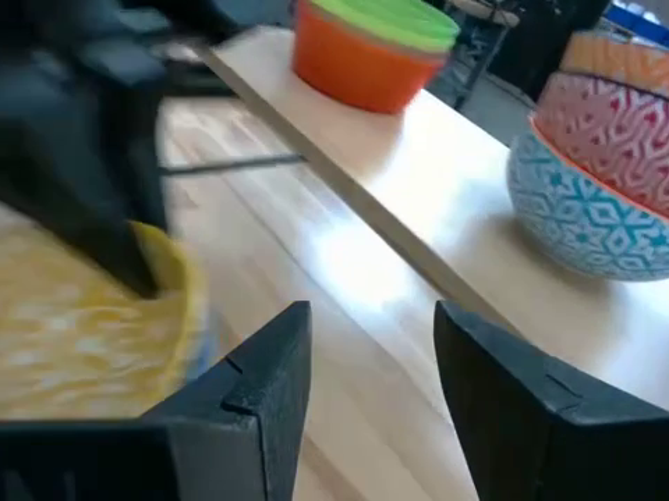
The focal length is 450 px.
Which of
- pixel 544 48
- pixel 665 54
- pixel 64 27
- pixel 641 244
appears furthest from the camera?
pixel 544 48

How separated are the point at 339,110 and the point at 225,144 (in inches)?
9.69

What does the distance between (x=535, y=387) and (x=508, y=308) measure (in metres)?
0.141

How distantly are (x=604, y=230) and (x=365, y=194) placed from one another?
115 millimetres

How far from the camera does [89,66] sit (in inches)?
4.77

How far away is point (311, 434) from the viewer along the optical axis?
0.280m

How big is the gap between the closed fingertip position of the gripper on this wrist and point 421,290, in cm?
33.2

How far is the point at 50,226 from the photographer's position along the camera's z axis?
0.139m

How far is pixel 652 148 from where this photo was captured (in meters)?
0.179

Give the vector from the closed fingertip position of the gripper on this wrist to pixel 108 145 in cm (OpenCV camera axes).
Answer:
(-7.8, -4.9, 2.4)

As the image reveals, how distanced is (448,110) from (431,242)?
0.702ft

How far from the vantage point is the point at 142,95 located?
13.1 cm

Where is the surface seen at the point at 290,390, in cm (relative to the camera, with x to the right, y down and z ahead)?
(-0.7, 2.4, 7.7)

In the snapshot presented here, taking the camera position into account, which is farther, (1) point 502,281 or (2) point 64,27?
(1) point 502,281

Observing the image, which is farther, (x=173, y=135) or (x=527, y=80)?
(x=527, y=80)

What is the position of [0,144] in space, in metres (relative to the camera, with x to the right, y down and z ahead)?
(-0.087, -0.028, 0.118)

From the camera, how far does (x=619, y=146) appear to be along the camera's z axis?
0.188 m

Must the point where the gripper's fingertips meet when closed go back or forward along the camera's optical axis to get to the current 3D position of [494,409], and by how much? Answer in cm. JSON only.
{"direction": "back", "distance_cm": 3.4}

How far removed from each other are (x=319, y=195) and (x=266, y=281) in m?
0.163

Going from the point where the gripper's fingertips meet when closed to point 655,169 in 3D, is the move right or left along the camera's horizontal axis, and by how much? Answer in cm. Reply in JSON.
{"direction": "right", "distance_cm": 11.9}

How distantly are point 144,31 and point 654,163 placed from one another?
0.194m

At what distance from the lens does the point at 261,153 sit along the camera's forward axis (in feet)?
1.745

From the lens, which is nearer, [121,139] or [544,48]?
[121,139]

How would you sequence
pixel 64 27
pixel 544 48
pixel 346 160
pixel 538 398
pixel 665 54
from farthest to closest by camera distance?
pixel 544 48 > pixel 346 160 > pixel 665 54 > pixel 64 27 > pixel 538 398

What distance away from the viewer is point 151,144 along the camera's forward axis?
14.1cm

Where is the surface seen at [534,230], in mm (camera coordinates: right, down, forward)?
(105, -11, 236)

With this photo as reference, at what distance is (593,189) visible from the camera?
0.658 feet
